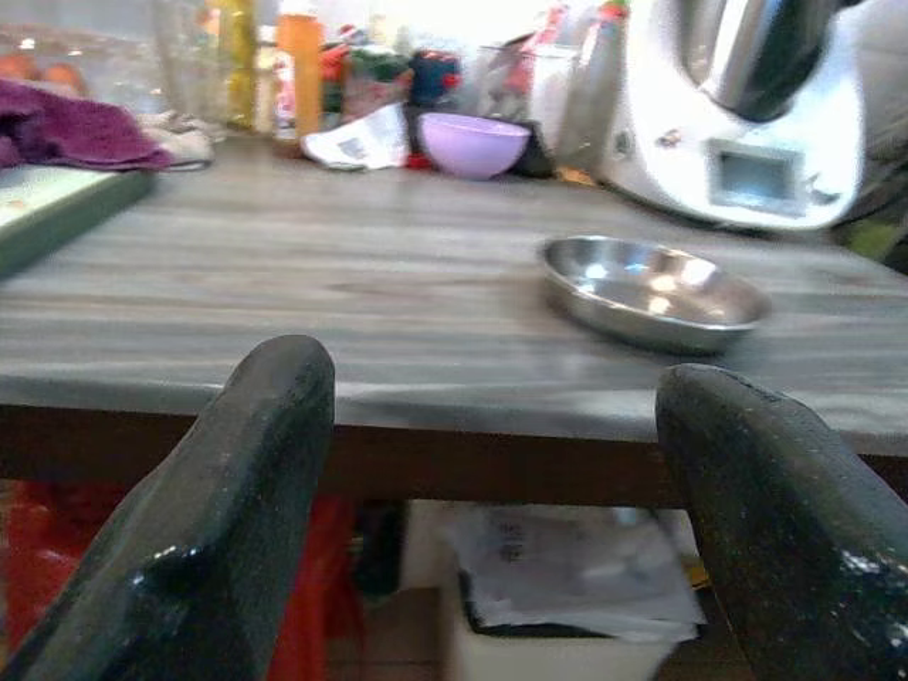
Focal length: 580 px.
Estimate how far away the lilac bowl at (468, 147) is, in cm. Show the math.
Actual size ≈ 12.7 cm
Edges: (420, 140), (520, 155)
Size in pixels = √((520 − 420)² + (155 − 140)²) = 101 px
Distance from the camera = focal length × actual size ÷ size in pixels = 580 × 12.7 ÷ 101 = 72.9 cm
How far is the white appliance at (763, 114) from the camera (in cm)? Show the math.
Actual size ≈ 30.7 cm
Edges: (612, 114), (863, 114)
Size in pixels = 863 − 612 = 251 px
Distance from the camera = focal length × actual size ÷ size in pixels = 580 × 30.7 ÷ 251 = 70.9 cm
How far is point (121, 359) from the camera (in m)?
0.258
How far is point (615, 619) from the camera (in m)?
0.725
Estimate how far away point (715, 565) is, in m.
0.082
